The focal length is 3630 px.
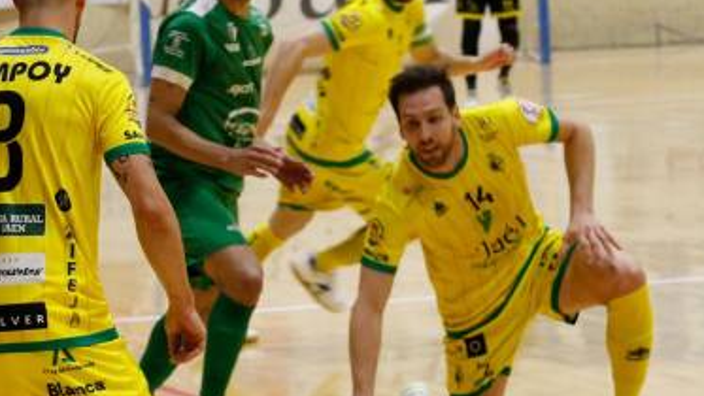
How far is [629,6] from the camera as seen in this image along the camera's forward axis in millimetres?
46911

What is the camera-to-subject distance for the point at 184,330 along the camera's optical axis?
8317 millimetres

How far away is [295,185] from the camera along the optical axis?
11999 millimetres

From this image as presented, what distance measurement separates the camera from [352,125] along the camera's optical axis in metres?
17.5

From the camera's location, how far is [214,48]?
508 inches

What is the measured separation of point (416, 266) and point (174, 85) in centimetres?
712

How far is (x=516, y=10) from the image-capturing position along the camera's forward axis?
114ft

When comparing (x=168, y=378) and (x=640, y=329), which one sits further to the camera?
(x=168, y=378)

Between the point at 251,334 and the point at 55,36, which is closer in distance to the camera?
the point at 55,36

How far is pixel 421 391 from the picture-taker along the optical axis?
12.8m

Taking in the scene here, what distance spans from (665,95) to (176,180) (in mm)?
21940

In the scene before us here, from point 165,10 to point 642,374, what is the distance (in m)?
26.6

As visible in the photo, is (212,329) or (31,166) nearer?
(31,166)

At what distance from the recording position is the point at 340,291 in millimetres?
17347

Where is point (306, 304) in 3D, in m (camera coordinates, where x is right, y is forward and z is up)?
(-0.23, 18.25, -0.54)

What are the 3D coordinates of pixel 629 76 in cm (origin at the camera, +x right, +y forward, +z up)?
(296, 3871, 130)

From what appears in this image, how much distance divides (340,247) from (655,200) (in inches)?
243

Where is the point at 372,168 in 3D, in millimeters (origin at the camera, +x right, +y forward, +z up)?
(100, 17537, 141)

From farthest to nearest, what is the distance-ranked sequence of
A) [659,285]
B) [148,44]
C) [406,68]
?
[148,44] > [659,285] > [406,68]

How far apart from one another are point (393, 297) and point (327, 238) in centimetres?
358

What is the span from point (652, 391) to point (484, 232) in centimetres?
189

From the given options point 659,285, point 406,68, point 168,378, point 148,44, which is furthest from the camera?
point 148,44

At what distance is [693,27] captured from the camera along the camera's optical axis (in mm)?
47294
